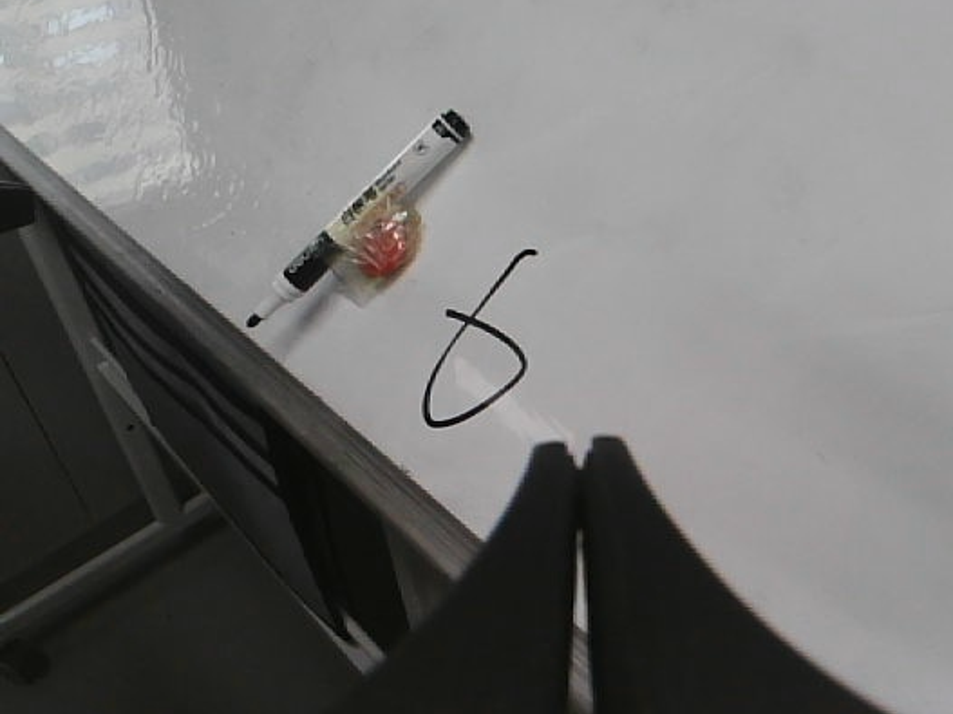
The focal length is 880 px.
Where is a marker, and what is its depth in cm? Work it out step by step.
Position in the image: (447, 132)
Edge pixels: (247, 321), (462, 119)
Span in the image = √((462 − 247)² + (321 − 119)²) = 295 px
True span ≈ 14.2 cm
Depth = focal length × true span / span in the image = 880 × 14.2 / 295 = 42.4 cm
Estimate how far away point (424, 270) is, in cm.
40.4
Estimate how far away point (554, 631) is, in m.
0.071
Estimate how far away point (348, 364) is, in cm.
41.0
